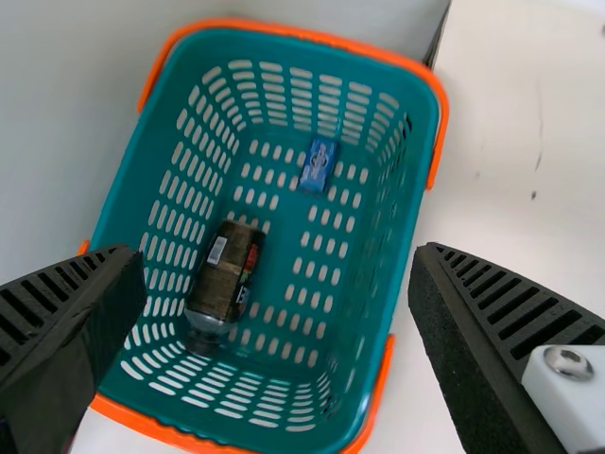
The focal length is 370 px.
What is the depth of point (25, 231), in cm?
44.1
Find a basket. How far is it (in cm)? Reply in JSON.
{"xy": [240, 98], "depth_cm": 45.9}
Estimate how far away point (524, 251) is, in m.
0.355
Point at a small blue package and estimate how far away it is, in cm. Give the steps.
Location: (319, 158)
Edges: (311, 191), (326, 138)
Size in pixels = sqrt((326 - 311)**2 + (191 - 138)**2) = 55 px
Actual size ~ 7.7 cm
Distance from the camera = focal length * actual size / size in pixels = 370 * 7.7 / 55 = 51.8 cm
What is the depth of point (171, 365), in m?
0.387
